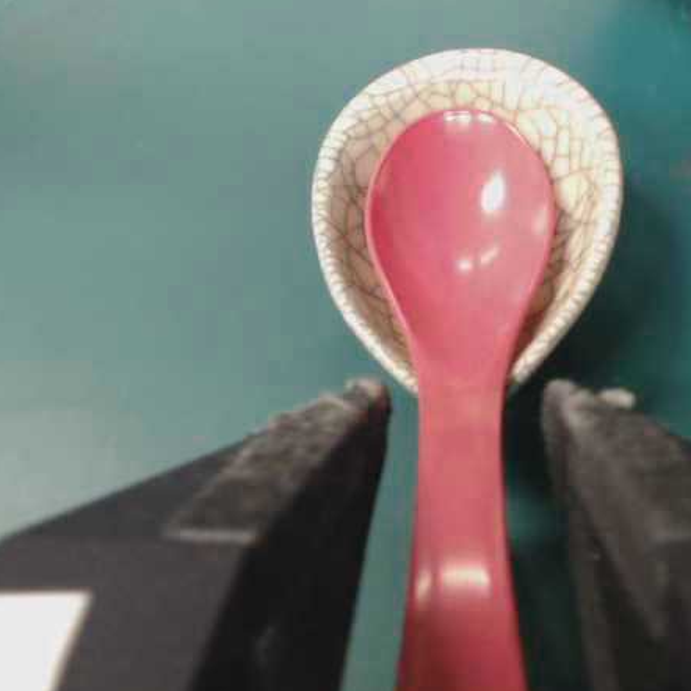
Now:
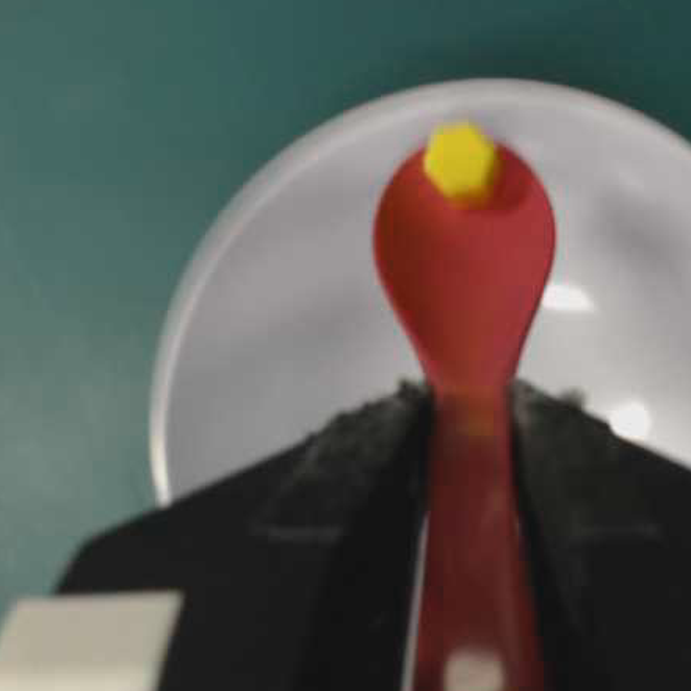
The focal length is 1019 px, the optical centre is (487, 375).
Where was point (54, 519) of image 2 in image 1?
out of view
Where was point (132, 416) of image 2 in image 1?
out of view
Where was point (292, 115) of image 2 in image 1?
out of view
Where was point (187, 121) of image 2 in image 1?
out of view
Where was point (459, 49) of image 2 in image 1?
out of view
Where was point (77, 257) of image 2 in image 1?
out of view
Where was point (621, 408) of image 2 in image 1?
out of view
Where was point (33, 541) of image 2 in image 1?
out of view
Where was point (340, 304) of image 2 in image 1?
out of view
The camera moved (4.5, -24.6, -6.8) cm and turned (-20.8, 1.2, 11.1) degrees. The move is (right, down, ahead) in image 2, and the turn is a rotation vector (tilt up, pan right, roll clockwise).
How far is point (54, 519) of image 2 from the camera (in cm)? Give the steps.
Match in image 1: out of view, so can't triangulate
Depth by eye: about 29.8 cm
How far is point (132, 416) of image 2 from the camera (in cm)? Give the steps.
Match in image 1: out of view, so can't triangulate
Depth by eye: about 30.2 cm
